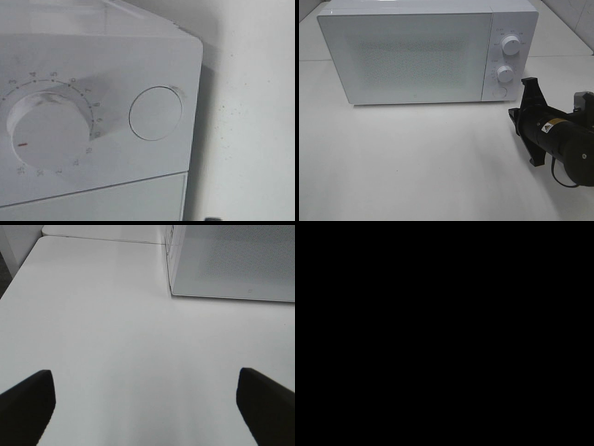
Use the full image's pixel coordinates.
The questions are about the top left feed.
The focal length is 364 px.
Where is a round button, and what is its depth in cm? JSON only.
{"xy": [155, 114], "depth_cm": 21.7}
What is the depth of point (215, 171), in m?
0.24
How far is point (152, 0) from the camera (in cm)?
30.8
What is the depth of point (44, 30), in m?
0.18
